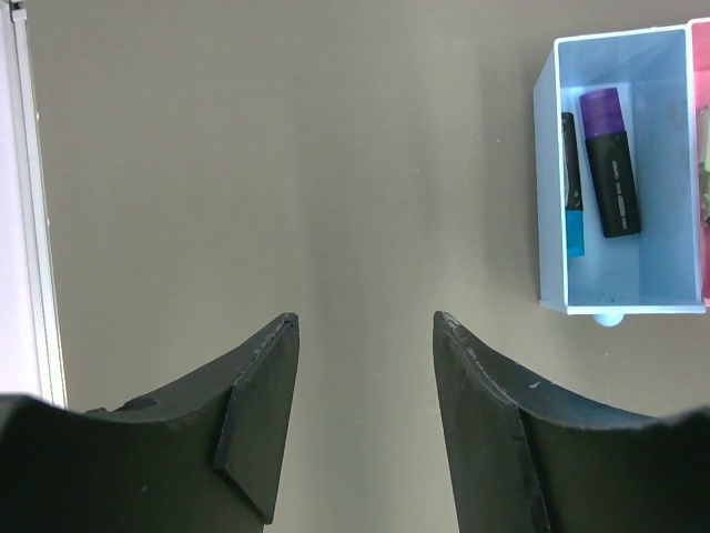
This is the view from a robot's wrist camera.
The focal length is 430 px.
how far the spot at pixel (545, 83) from the spot at pixel (326, 111)
I need it in centimeters. Digits only. -> 16.3
How do the spot at pixel (545, 83) and the spot at pixel (543, 453) compare, which is closer to the camera? -> spot at pixel (543, 453)
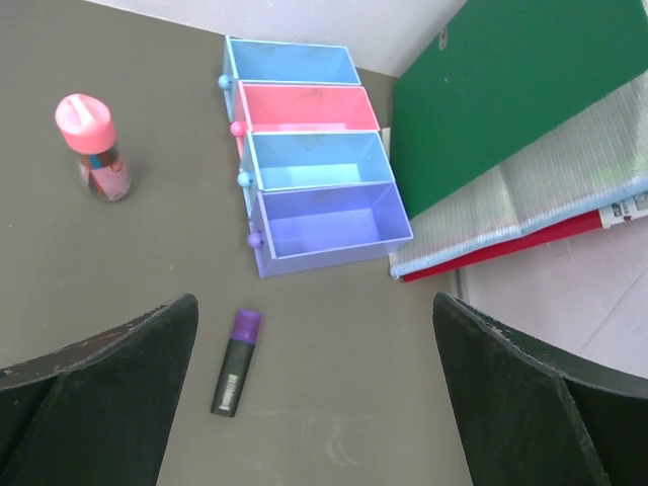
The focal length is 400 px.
how far the spot at pixel (339, 219) from the spot at pixel (606, 354)
I need it in centimeters. Digits only. -> 31.8
How do the spot at pixel (105, 373) and the spot at pixel (27, 425) compare, which is closer to the camera? -> spot at pixel (27, 425)
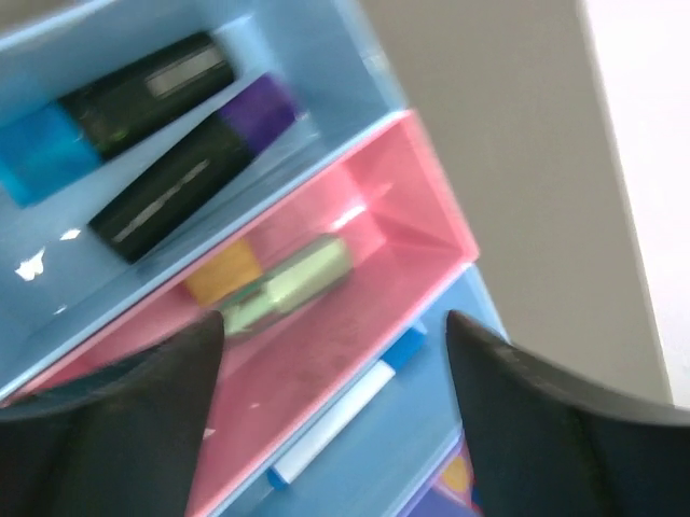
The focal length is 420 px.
how far the spot at pixel (16, 122) from the spot at pixel (82, 154)
I need it in centimeters. Digits only. -> 2.2
How do the spot at pixel (635, 308) and the spot at pixel (156, 138) compare, which is closer to the camera? -> spot at pixel (156, 138)
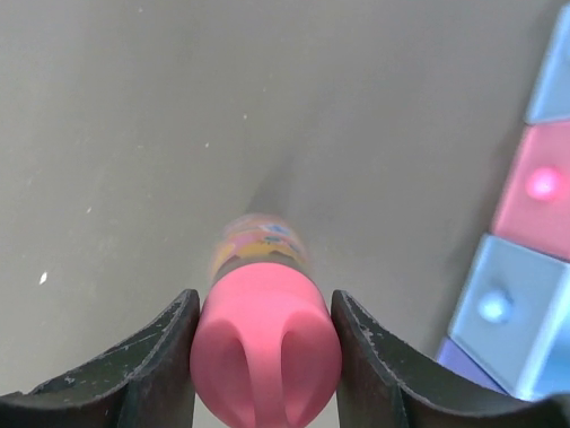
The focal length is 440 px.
how far the spot at pixel (331, 3) from the spot at pixel (151, 216)
I need it in centimeters. Digits only. -> 16.2
How do the spot at pixel (191, 392) and the spot at pixel (331, 3) compare, which is closer to the camera? -> spot at pixel (191, 392)
